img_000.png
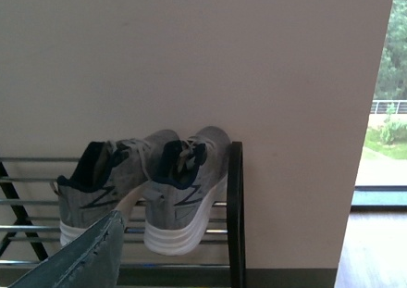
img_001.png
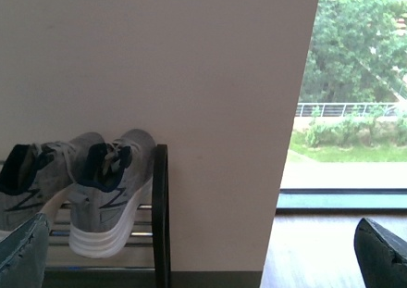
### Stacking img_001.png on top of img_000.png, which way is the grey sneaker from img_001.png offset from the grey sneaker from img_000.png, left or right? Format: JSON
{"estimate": "left"}

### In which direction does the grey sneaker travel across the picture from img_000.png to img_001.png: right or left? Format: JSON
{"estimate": "left"}

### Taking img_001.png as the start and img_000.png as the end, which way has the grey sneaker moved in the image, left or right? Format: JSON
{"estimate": "right"}

